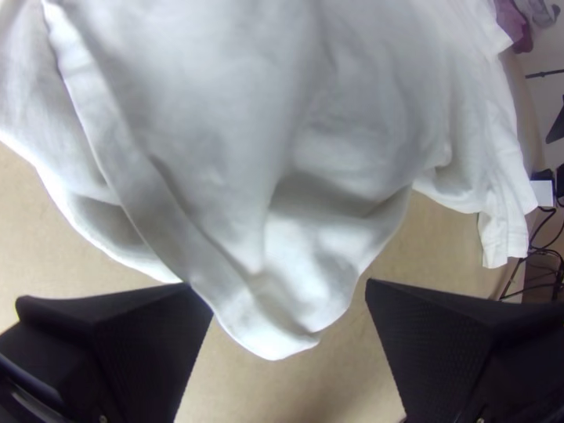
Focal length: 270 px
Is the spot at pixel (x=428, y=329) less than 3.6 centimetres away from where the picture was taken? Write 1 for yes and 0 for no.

0

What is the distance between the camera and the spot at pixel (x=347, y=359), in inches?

6.6 inches.

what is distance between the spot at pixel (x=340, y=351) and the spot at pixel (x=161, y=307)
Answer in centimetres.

14.1 centimetres.

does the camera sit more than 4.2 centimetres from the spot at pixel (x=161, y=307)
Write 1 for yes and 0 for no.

1

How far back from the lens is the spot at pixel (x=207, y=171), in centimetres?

11.3 centimetres.

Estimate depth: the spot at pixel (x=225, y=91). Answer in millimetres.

122 millimetres.

